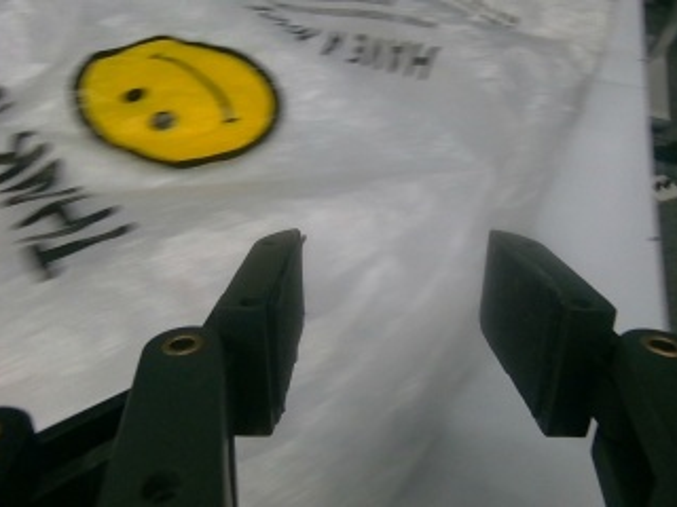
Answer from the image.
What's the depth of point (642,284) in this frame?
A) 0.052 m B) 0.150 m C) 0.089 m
B
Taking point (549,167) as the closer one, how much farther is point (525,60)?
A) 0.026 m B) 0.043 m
B
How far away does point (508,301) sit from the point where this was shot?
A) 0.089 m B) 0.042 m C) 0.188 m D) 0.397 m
A
